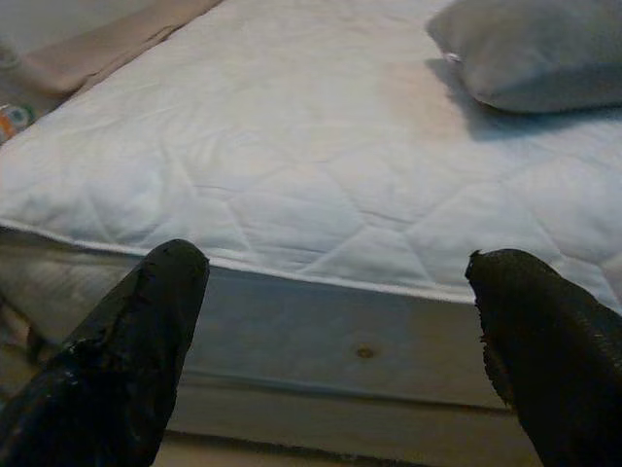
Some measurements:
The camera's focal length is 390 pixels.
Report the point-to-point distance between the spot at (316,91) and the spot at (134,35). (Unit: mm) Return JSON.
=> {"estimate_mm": 518}
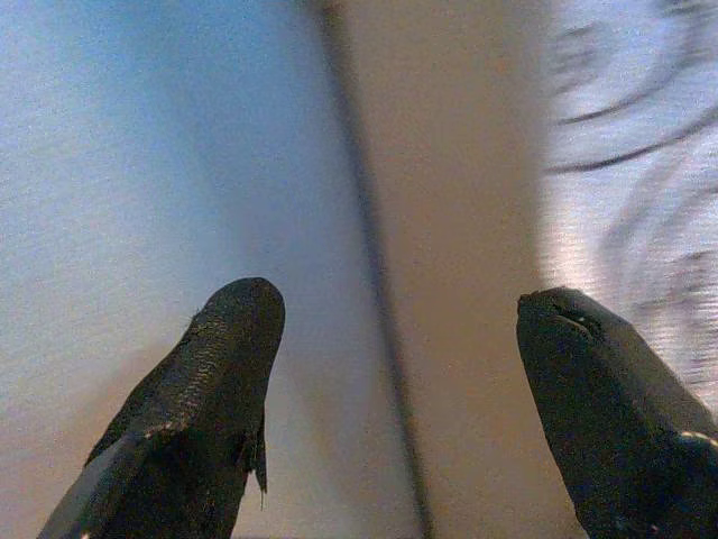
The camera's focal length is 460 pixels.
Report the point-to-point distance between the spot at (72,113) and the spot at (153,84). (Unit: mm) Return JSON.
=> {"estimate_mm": 27}
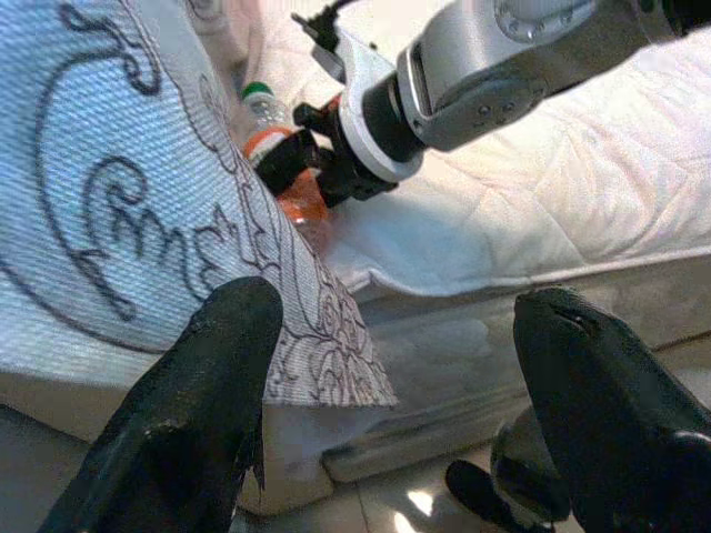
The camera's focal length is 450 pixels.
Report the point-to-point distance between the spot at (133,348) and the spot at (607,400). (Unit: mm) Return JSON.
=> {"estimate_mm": 84}
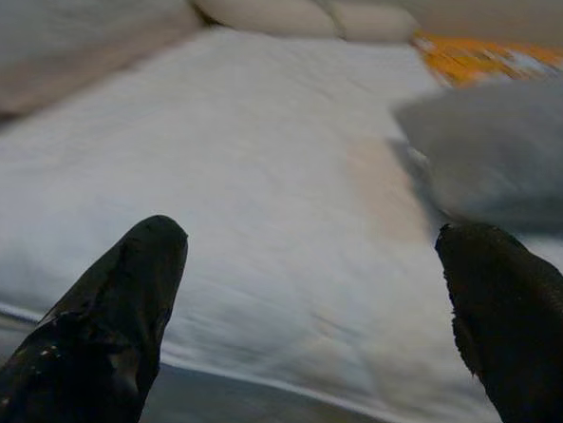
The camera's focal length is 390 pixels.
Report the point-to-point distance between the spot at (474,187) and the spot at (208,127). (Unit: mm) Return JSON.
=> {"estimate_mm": 403}
